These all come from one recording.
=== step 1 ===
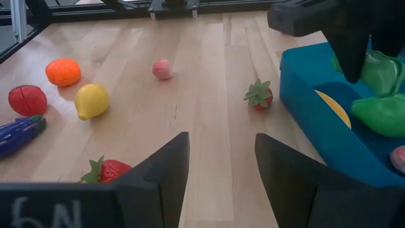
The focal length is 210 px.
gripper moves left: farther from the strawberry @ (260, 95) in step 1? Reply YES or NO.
YES
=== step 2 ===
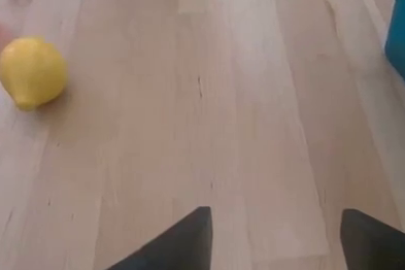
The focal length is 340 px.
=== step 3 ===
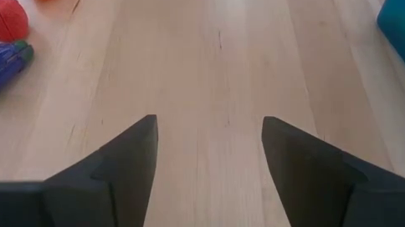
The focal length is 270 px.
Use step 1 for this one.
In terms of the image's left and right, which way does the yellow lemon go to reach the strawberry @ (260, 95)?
Right
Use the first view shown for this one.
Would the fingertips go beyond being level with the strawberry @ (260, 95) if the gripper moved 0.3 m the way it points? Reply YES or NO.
YES
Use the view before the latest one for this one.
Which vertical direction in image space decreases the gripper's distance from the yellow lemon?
Up
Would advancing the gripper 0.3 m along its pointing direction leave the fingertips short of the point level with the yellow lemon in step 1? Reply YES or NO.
NO
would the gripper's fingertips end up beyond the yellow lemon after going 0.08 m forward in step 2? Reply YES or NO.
NO
